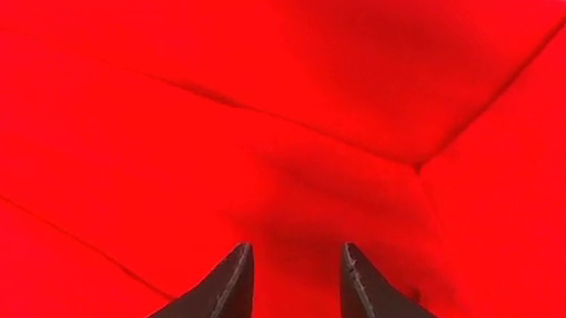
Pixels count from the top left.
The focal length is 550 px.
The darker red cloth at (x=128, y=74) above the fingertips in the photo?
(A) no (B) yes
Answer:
B
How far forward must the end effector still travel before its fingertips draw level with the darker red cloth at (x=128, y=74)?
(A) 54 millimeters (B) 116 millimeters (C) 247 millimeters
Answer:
A
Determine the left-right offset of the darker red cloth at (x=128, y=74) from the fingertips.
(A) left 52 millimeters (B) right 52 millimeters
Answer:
A
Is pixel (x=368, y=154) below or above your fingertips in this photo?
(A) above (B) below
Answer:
A
